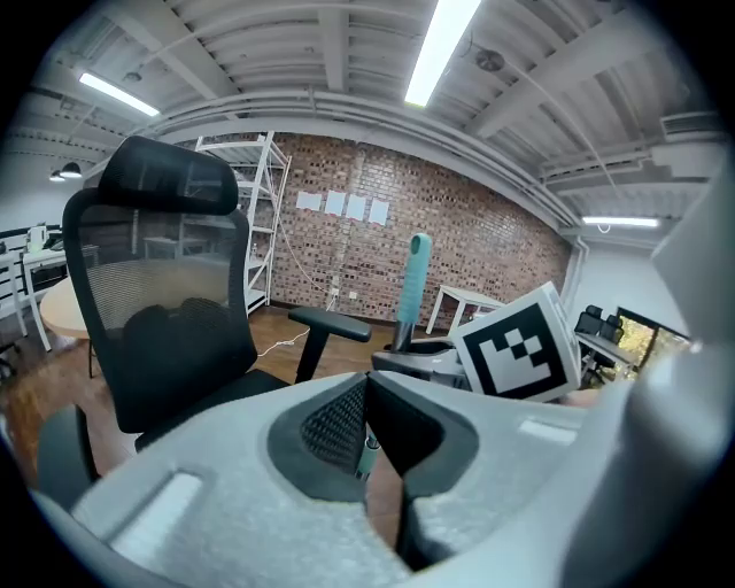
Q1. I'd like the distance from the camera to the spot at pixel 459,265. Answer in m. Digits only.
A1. 2.411

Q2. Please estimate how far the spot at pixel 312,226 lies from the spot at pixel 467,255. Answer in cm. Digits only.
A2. 225.4

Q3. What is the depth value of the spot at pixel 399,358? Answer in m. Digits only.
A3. 0.172

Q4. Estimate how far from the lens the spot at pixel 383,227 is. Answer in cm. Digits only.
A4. 218.8

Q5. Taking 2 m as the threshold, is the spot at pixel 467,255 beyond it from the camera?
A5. yep

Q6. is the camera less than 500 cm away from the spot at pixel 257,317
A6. yep

